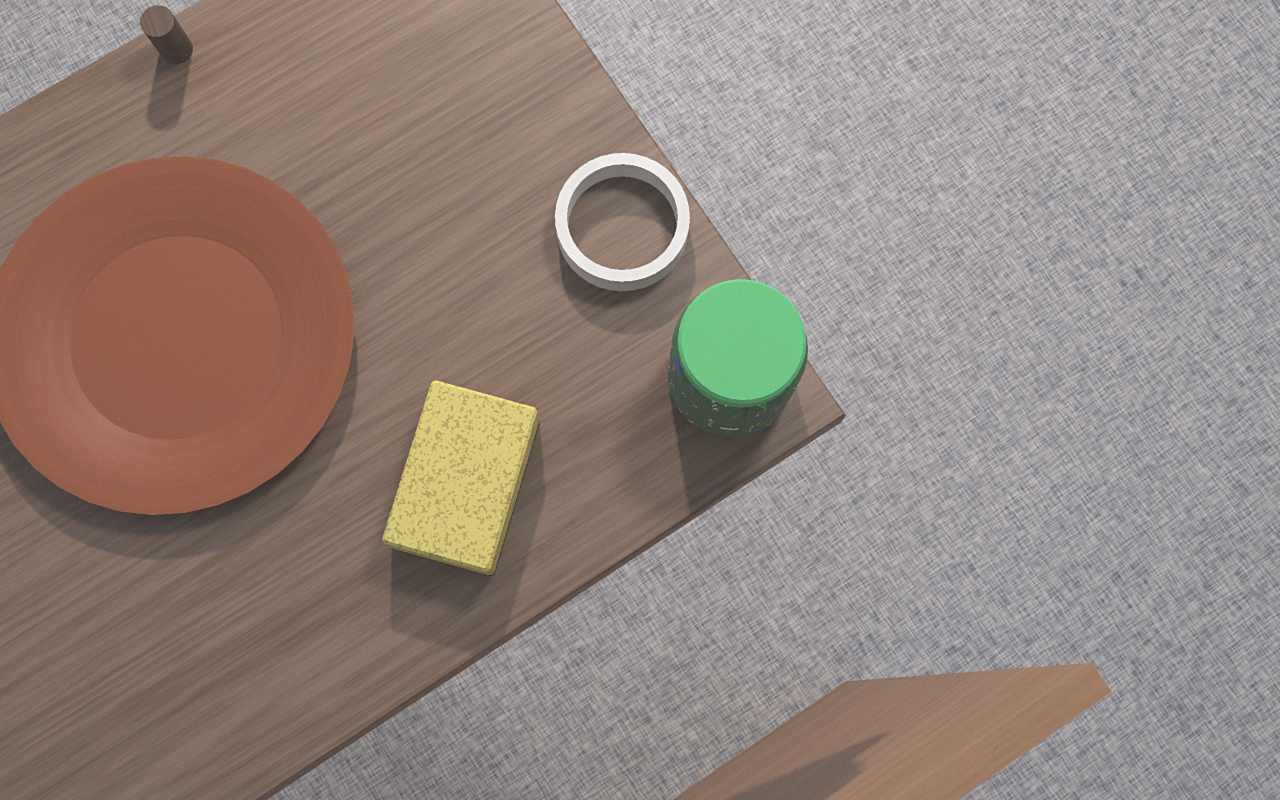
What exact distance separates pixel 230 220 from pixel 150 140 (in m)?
0.089

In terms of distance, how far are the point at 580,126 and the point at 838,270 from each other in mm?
907

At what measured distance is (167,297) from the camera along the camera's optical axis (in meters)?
0.983

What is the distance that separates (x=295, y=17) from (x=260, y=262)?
0.611ft

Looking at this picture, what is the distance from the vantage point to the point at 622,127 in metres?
1.016

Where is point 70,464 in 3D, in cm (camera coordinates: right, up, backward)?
(-37.7, -4.3, -94.7)

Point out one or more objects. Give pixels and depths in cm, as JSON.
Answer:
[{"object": "cylinder", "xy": [166, 34], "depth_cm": 98.0}, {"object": "plate", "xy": [171, 335], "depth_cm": 97.7}]

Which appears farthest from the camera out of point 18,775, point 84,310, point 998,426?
point 998,426

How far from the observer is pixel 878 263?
1874 mm

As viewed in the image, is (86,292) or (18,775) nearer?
(18,775)

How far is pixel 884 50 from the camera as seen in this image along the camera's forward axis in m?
1.936

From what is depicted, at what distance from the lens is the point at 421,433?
931 mm

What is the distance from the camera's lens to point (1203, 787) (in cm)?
174.3

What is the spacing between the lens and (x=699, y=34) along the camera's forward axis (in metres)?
1.937

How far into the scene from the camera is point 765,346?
34.60 inches

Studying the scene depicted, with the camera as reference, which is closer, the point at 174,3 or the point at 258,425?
the point at 258,425

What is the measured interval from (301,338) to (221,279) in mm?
72

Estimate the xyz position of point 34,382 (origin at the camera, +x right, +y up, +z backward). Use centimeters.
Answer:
(-40.7, 1.2, -96.1)
